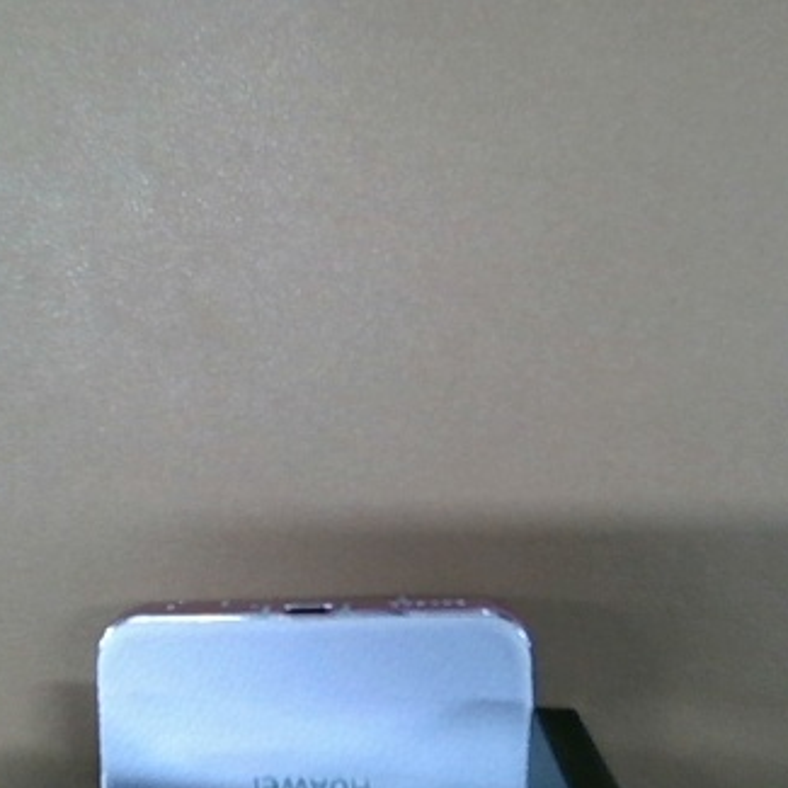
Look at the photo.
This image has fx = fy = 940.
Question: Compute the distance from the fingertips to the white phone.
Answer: 1.9 cm.

